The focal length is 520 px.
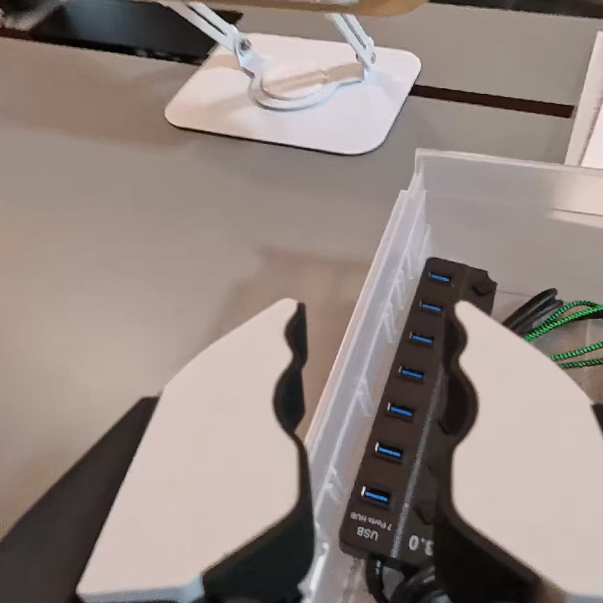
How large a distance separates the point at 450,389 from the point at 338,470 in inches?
5.43

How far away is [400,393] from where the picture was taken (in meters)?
0.255

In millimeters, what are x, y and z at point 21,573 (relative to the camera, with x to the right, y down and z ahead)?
(-34, 34, 68)

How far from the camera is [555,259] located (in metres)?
0.309

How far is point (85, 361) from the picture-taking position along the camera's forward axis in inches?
15.10

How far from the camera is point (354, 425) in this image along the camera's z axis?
0.240 meters

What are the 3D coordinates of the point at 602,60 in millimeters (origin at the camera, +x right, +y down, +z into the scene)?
(297, -233, 482)

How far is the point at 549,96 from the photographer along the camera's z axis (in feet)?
1.526

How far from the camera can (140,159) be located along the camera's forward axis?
51.5 centimetres

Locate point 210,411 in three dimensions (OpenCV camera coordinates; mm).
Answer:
(-15, 20, 93)

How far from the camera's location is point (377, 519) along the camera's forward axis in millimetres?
221

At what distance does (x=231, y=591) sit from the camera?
6.6 centimetres

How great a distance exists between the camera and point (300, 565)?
74 millimetres
